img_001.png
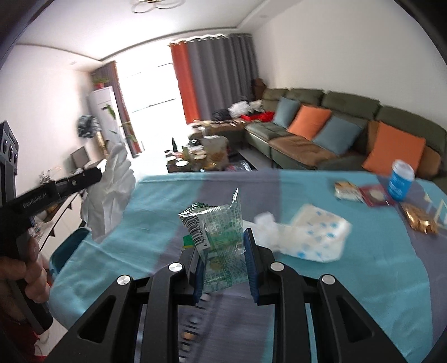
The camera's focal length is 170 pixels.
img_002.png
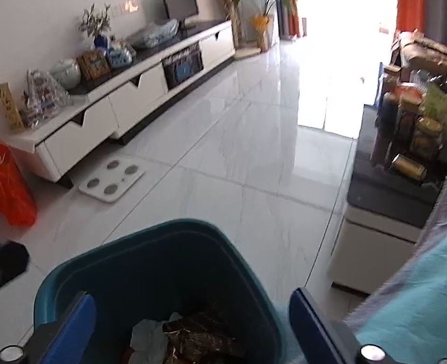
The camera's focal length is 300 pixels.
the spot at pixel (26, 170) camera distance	142.7 centimeters
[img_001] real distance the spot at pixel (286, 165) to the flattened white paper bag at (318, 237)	141.6 centimeters
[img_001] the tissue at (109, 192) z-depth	14.5 centimeters
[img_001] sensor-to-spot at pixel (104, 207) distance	14.7 centimeters
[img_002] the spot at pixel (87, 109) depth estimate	142.4 centimeters
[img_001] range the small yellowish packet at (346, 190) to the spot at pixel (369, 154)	117.2 centimeters
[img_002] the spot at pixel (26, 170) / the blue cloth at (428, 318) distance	180.6 centimeters
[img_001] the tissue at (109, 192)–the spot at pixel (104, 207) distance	1.7 centimeters
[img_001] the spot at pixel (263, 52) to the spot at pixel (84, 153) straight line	387.7 centimeters
